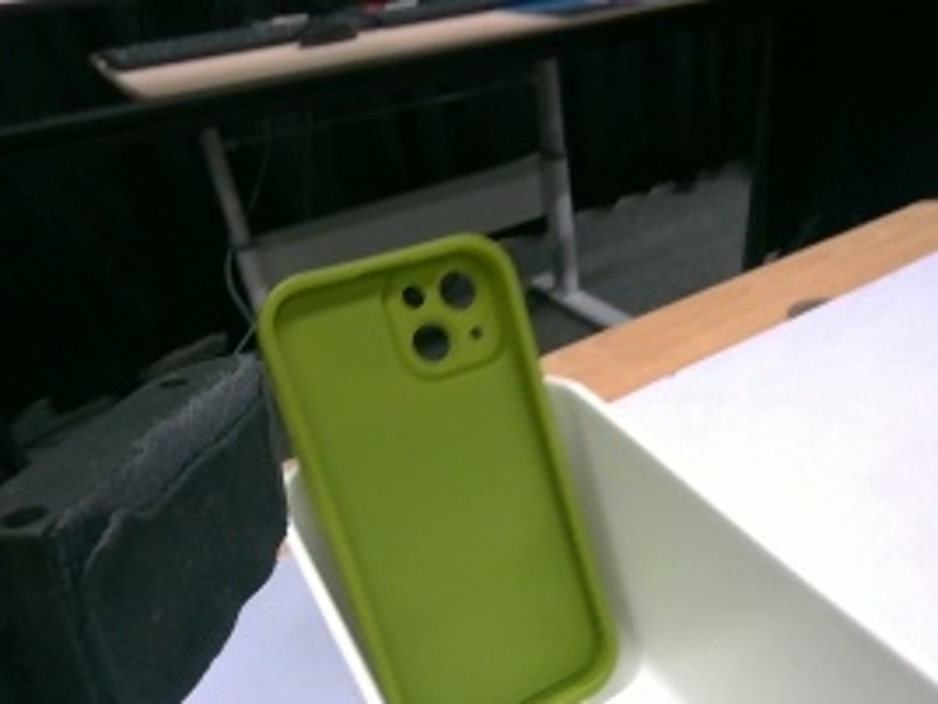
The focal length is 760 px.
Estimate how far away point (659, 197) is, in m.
2.634
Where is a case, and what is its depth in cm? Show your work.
Location: (439, 509)
Edges: (325, 537), (564, 469)
Apparent size = √((564 - 325)² + (537 - 469)²) = 248 px
Real size ≈ 7.5 cm
Distance from the camera = focal length × real size / apparent size = 760 × 7.5 / 248 = 23.0 cm
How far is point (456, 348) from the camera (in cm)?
23.2
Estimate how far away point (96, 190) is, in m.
1.639
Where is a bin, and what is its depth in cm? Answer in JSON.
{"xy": [782, 667], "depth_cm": 18.6}
